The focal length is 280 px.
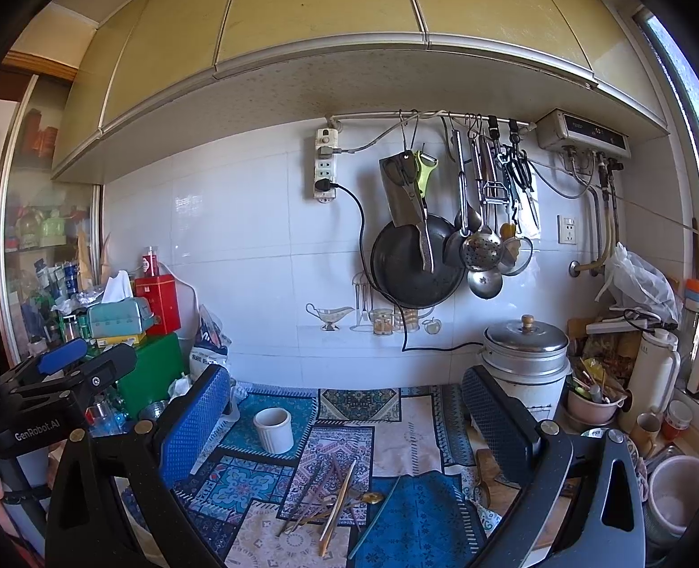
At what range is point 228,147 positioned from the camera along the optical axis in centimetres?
70.8

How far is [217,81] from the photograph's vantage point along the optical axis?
398 mm

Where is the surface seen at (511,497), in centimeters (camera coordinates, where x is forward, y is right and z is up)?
(34.1, 31.8, -40.8)

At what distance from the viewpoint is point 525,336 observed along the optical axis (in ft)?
1.734

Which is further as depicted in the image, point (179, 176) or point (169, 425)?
point (179, 176)

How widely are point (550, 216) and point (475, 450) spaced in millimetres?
677

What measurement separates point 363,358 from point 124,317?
719 mm

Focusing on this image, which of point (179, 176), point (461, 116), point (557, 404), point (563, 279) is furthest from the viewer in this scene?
point (179, 176)

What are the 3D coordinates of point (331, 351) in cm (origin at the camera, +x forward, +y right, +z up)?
(76.6, -5.1, -19.1)

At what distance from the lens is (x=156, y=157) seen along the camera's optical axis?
0.704 metres

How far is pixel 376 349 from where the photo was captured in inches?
29.62

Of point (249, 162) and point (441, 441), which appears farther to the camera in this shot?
point (249, 162)

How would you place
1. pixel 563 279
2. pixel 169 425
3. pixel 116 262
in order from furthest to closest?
pixel 116 262 → pixel 563 279 → pixel 169 425

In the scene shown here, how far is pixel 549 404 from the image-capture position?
0.463 m

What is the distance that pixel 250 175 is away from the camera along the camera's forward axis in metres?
0.715

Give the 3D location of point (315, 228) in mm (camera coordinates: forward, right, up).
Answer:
(720, -91, 148)

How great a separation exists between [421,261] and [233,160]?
607 millimetres

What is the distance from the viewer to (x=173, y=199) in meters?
0.751

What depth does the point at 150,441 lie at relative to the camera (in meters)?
0.060

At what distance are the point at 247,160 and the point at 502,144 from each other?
27.60 inches

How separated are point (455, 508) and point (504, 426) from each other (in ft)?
1.603

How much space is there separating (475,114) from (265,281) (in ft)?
2.459

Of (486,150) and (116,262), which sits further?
(116,262)
